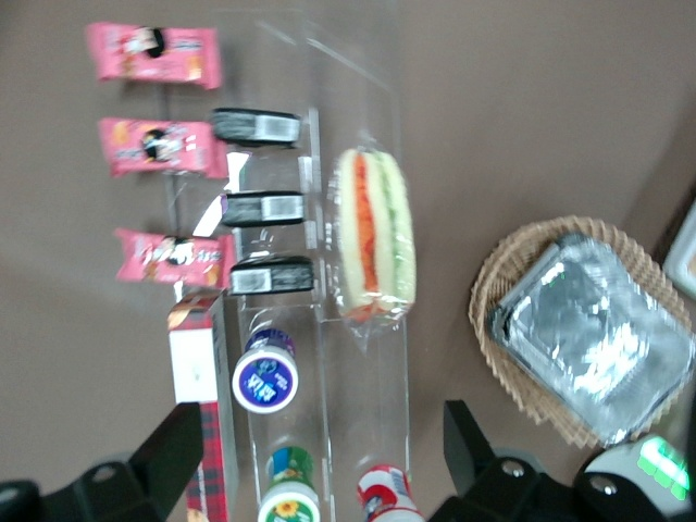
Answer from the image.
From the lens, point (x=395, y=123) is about 50 centimeters away.
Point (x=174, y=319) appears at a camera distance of 40 centimeters.
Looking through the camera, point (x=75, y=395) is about 51 centimeters away.
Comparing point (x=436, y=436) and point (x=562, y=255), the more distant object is point (x=436, y=436).
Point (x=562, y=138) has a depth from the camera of 53 centimeters.
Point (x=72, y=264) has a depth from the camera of 49 centimeters.
